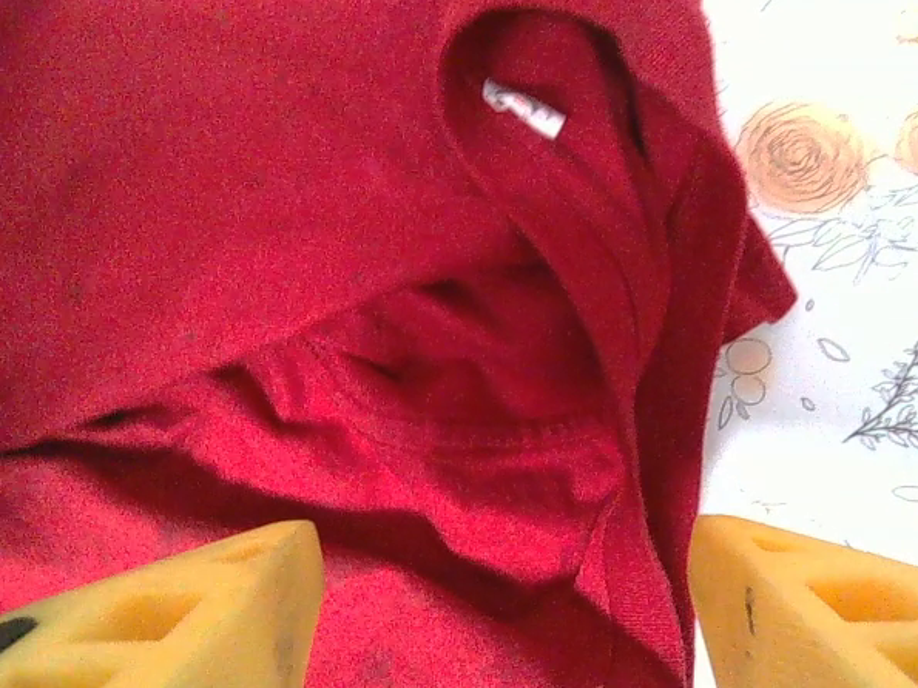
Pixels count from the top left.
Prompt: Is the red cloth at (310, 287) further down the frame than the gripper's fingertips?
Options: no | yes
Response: no

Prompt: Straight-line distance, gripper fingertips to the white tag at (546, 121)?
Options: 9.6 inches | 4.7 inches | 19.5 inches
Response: 4.7 inches

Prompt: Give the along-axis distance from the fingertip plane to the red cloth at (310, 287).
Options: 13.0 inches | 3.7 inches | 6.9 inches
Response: 3.7 inches

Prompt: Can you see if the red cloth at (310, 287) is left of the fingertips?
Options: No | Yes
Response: Yes

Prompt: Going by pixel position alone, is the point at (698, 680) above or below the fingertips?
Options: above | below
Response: below

